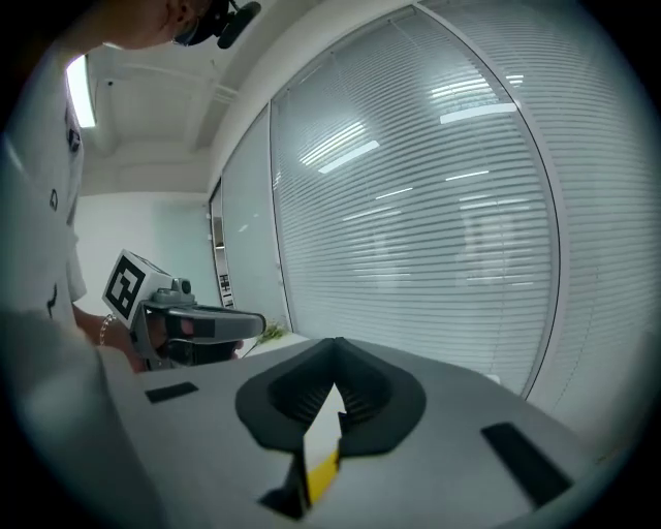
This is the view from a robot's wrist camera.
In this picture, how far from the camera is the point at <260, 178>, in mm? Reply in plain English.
The distance from the camera to the point at <260, 178> is 954 millimetres.
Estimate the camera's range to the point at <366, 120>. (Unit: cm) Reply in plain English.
The point at <366, 120> sits 47 centimetres from the camera.
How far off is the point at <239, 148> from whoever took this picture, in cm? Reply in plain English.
The estimated depth of the point at <239, 148> from the camera is 122 centimetres.
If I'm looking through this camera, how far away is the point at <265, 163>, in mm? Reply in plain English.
The camera sees the point at <265, 163> at a depth of 897 millimetres.
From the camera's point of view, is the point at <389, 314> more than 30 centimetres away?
yes
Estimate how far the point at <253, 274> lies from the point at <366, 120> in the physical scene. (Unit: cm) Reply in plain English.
The point at <366, 120> and the point at <253, 274> are 120 centimetres apart.
